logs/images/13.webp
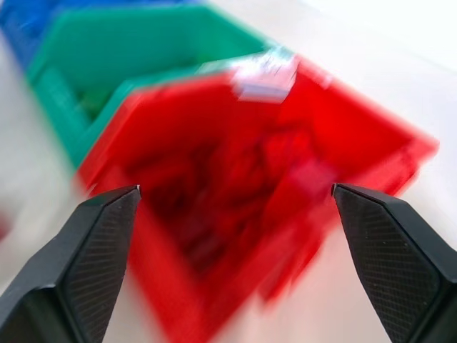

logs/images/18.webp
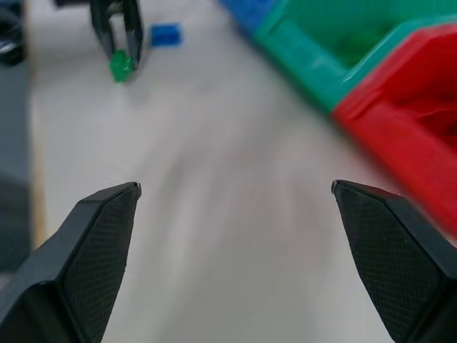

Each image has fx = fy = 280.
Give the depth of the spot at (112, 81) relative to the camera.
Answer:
247 millimeters.
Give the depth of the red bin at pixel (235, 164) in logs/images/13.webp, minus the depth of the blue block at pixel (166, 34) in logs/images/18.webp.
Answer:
-107 millimeters.
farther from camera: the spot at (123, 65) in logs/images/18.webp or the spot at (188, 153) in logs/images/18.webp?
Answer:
The spot at (123, 65) in logs/images/18.webp.
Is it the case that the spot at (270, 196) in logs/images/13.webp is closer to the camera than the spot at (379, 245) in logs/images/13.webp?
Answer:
Nope.
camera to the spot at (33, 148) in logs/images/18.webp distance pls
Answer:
193 millimeters.
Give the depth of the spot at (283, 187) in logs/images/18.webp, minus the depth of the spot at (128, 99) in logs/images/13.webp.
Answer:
26 millimeters.
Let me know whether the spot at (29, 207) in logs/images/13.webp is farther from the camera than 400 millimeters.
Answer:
Nope.
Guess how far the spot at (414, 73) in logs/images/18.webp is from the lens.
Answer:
176 millimeters.
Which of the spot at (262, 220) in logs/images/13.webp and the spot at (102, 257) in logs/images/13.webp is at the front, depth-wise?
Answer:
The spot at (102, 257) in logs/images/13.webp.
